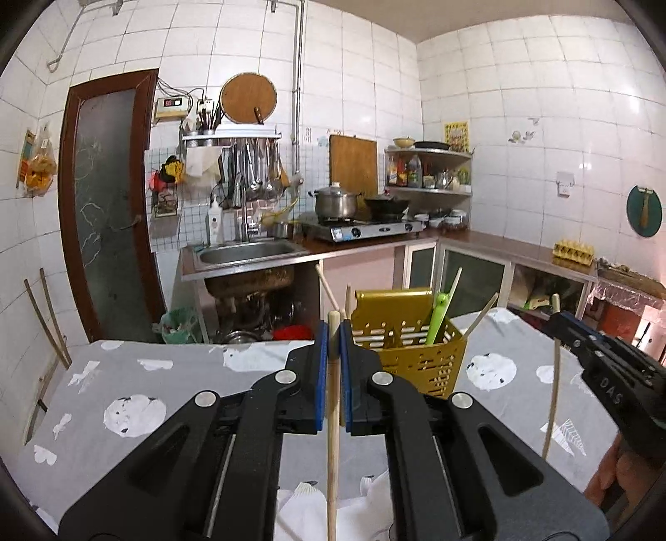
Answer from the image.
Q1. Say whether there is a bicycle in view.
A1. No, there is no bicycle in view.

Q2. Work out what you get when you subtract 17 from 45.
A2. Subtracting 17 from 45 gives 28.

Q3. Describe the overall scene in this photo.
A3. This is a kitchen with white tiled walls, seen past a dark two-jawed gripper in the foreground. A patterned grey cloth covers the surface in front, with a container and several sticks on or near it. Behind it, a long counter runs along the walls with cookware, shelves and hanging utensils.

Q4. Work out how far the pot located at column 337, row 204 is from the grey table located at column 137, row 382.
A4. About 4 feet.

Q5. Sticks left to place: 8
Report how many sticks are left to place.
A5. 8 sticks

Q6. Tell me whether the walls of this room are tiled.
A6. Yes, the walls are covered in tiles.

